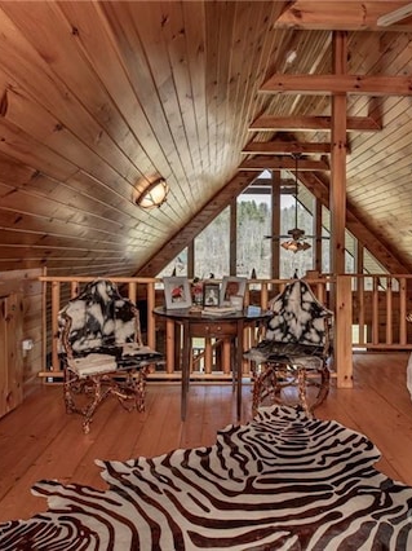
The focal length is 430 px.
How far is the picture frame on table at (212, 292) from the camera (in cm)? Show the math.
Edges: (211, 280), (211, 307)
Real size ≈ 19.5 cm
Apparent size = 307 - 280 = 27 px
Distance = focal length * real size / apparent size = 430 * 19.5 / 27 = 310.6 cm
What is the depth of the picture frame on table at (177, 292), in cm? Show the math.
Edges: (177, 276), (177, 309)
Real size ≈ 24.9 cm
Apparent size = 309 - 276 = 33 px
Distance = focal length * real size / apparent size = 430 * 24.9 / 33 = 324.5 cm
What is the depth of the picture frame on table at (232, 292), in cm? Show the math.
Edges: (234, 276), (234, 306)
Real size ≈ 22.5 cm
Apparent size = 306 - 276 = 30 px
Distance = focal length * real size / apparent size = 430 * 22.5 / 30 = 322.5 cm
